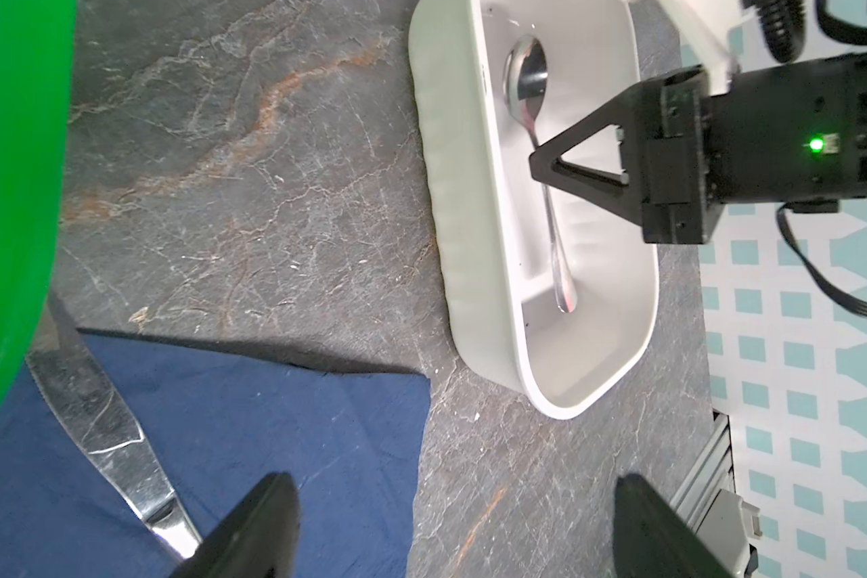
Q1. Tell me whether the navy napkin at pixel 250,413 is left or right of the end effector.
[a] left
[b] right
A1. a

Q2. Tell me the distance from the viewpoint to the navy napkin at pixel 250,413.
[a] 0.187 meters
[b] 0.129 meters
A2. a

